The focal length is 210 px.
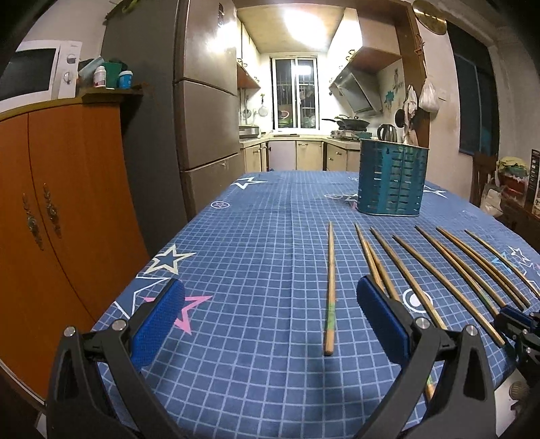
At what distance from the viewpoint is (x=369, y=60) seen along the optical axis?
4.337 ft

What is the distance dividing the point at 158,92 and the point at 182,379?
0.860 metres

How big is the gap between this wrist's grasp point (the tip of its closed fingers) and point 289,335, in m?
0.059

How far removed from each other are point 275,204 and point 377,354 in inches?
13.49

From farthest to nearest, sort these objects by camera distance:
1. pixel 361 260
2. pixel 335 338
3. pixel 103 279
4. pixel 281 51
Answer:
1. pixel 281 51
2. pixel 103 279
3. pixel 361 260
4. pixel 335 338

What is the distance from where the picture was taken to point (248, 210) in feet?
1.332

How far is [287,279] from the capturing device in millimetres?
213

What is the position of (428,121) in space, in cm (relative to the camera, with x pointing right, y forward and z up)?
(111.2, 101.0, 72.5)

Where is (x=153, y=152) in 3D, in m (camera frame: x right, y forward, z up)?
(-0.469, 0.696, 0.284)

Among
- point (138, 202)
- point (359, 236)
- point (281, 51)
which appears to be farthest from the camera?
point (281, 51)

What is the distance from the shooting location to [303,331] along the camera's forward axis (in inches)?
5.95

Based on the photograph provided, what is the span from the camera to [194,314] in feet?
0.556

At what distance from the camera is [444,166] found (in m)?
1.114

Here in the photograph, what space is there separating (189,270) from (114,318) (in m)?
0.110

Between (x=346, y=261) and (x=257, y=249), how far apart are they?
11.6 centimetres

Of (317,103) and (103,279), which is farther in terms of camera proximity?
(317,103)

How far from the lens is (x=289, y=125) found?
324.3 cm

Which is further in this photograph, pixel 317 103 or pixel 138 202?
pixel 317 103

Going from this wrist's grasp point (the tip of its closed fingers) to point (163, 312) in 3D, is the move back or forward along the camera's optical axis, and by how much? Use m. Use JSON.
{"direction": "back", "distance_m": 0.046}

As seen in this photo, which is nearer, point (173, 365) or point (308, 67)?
point (173, 365)

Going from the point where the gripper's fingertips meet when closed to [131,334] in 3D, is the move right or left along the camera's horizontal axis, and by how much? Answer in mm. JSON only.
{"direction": "left", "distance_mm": 56}

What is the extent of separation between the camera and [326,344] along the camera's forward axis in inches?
5.25

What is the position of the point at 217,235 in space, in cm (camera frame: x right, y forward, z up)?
(-8.2, 31.1, -1.9)

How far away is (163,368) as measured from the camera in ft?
0.372

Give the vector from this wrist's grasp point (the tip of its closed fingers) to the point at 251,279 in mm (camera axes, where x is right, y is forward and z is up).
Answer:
(-20, 87, -25)

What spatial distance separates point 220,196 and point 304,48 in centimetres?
335.6

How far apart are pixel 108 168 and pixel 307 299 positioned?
0.760m
